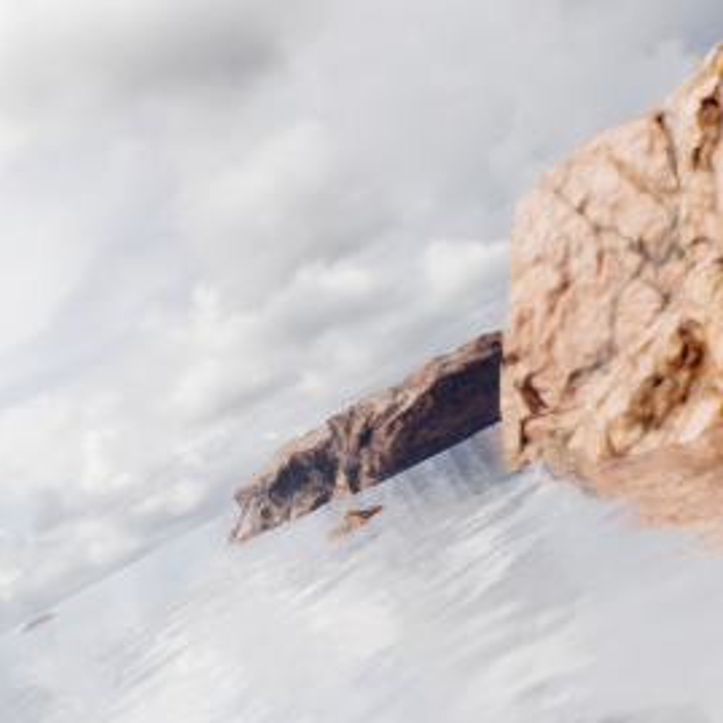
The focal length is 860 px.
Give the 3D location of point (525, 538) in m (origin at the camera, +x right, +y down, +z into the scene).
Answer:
(11.14, 12.82, 61.26)

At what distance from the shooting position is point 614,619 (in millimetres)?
38397

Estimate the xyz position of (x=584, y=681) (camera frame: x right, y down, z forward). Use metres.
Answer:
(8.49, 12.60, 33.46)

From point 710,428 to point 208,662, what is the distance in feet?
149

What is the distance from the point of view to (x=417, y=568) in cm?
6924

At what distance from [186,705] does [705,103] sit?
64796mm

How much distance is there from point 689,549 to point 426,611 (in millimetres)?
18220

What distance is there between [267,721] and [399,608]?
14414 millimetres

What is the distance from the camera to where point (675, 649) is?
3262cm

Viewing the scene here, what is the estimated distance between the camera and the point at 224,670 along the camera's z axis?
6739 centimetres

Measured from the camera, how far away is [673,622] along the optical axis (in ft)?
115

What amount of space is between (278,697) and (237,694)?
6823 mm

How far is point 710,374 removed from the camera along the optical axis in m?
68.0

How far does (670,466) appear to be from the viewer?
61313 mm

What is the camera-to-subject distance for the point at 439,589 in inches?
2319

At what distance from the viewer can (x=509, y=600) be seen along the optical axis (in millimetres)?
48484

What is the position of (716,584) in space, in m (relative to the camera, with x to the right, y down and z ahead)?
(14.46, 9.53, 36.99)
